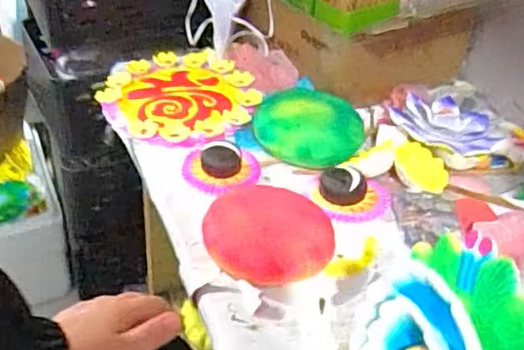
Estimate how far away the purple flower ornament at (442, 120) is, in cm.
62.4
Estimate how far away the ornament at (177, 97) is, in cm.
73.5
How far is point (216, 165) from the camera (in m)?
0.58
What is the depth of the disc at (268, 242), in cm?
51.9
